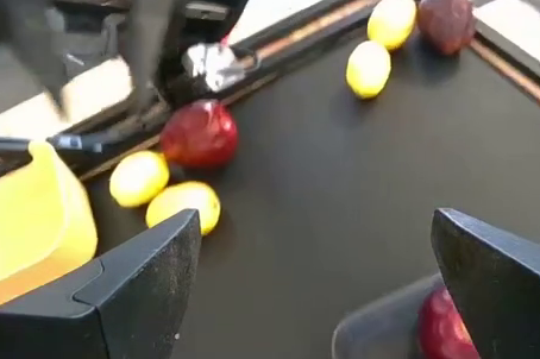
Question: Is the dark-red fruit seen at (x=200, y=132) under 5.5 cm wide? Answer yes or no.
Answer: no

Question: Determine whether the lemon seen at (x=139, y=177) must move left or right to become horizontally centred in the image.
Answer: right

